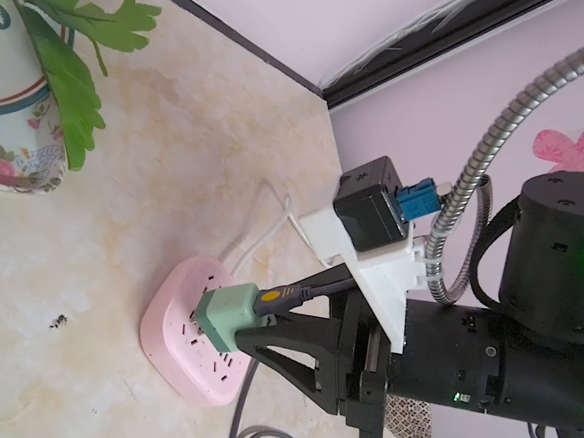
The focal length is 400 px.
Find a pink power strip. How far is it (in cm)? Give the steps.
Position in the image: (203, 374)
Edge pixels: (178, 265), (205, 405)
Size in the image = √((205 − 178)² + (405 − 265)²) = 143 px
Real size ≈ 10.4 cm
Distance = focal length × real size / size in the image = 400 × 10.4 / 143 = 29.1 cm
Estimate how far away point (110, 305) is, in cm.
28.7
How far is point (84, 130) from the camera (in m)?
0.259
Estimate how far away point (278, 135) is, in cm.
55.8
